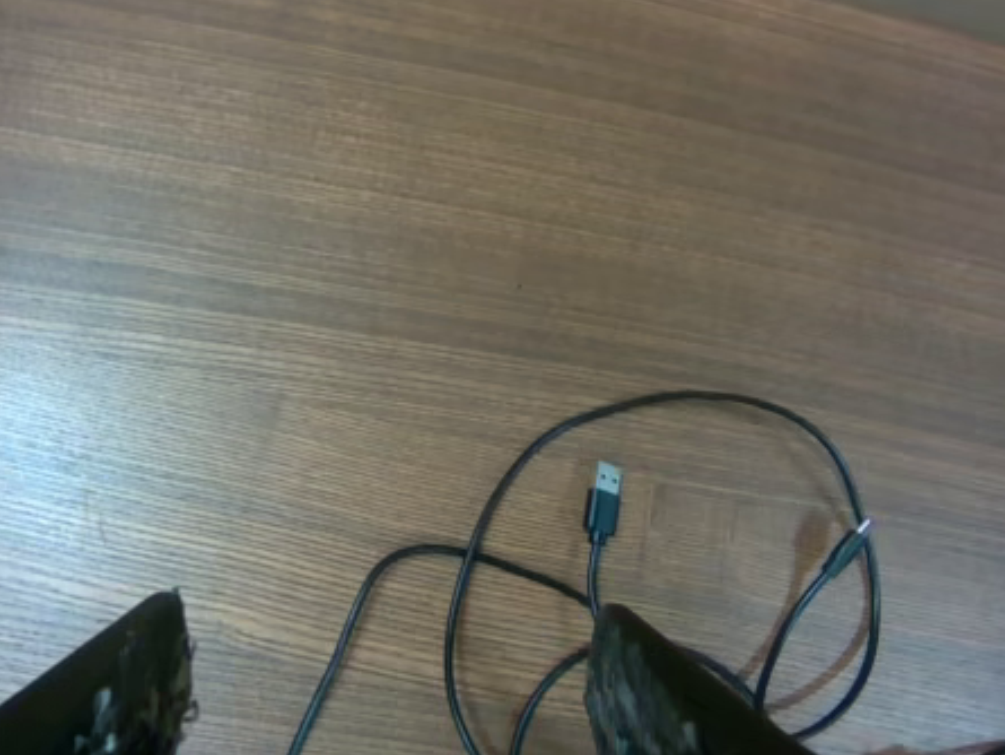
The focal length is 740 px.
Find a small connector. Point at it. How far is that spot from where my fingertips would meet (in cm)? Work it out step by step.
Where the fingertips would meet: at (391, 636), depth: about 9.5 cm
Small connector: at (601, 523), depth: about 30.5 cm
Forward = object depth - fingertip depth = 30.5 - 9.5 = 21.0 cm
Right of the fingertips: about 8.6 cm
Down from the fingertips: about 2.7 cm
Distance = sqrt(forward^2 + right^2 + down^2) = sqrt(21.0^2 + 8.6^2 + 2.7^2) = 22.9 cm
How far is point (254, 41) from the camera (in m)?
0.353
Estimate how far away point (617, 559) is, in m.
0.307
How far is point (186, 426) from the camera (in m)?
0.303
